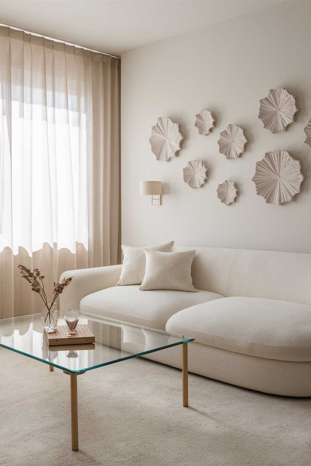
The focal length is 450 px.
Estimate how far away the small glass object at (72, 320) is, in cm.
269.7
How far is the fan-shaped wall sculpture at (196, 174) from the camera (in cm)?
451.6
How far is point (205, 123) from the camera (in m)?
4.398
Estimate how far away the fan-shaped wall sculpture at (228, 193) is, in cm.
426.2
